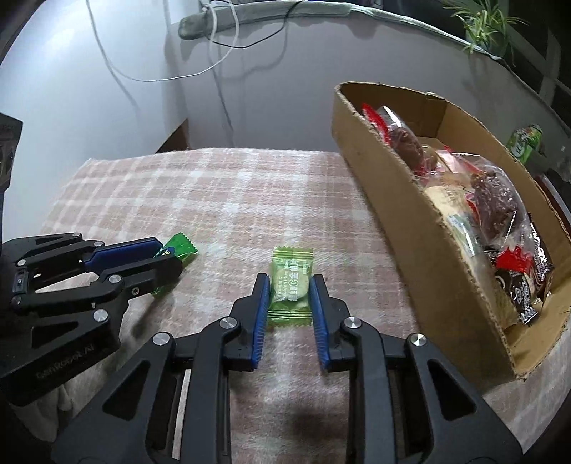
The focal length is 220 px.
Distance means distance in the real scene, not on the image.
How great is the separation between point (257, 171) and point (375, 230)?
110mm

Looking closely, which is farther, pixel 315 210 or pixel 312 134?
pixel 312 134

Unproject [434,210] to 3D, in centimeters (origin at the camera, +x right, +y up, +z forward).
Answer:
(6.2, 0.6, 7.7)

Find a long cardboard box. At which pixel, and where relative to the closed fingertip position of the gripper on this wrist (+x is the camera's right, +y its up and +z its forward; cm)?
[392, 200], offset (6.0, 5.1, -1.3)

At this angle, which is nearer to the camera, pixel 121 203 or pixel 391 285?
pixel 391 285

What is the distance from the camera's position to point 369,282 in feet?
0.408

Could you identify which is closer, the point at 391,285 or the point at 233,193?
the point at 391,285

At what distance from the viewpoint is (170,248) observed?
0.426 ft

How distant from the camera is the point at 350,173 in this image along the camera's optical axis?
0.185 metres

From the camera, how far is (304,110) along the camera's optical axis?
53.1 centimetres

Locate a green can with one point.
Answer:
(524,141)

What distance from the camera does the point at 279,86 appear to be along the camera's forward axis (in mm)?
483

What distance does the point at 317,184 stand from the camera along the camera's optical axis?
176 millimetres

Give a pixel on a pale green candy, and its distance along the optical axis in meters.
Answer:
(291, 264), 0.124 meters

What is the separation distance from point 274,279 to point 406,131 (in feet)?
0.461

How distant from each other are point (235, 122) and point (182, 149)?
0.708 ft

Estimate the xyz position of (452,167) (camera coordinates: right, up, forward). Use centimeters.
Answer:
(18.2, 6.4, 18.5)

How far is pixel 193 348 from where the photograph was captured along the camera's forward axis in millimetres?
65

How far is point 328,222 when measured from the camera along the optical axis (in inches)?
6.02

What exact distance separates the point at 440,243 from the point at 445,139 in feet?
0.729
